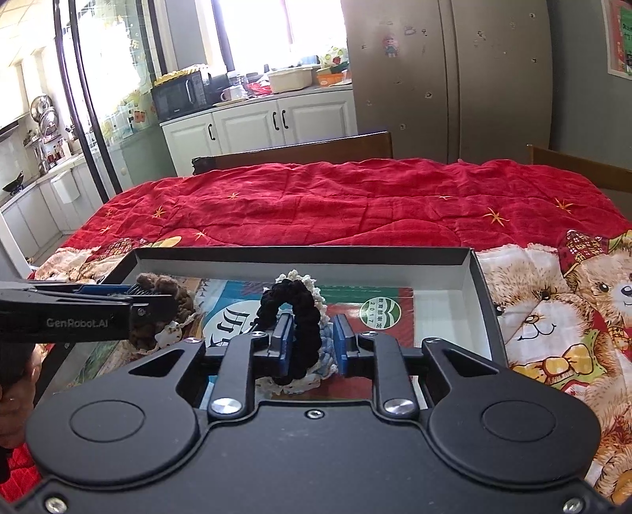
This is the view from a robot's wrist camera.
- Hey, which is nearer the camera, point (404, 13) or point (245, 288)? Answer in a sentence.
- Point (245, 288) is the nearer one.
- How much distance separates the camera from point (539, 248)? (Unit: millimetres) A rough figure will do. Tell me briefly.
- Looks like 222mm.
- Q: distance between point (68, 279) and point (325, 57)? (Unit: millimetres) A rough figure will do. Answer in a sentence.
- I'd say 1744mm.
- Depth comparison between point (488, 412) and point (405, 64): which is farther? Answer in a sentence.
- Point (405, 64) is farther.
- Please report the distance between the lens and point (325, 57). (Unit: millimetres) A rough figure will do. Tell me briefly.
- 1508mm or so.
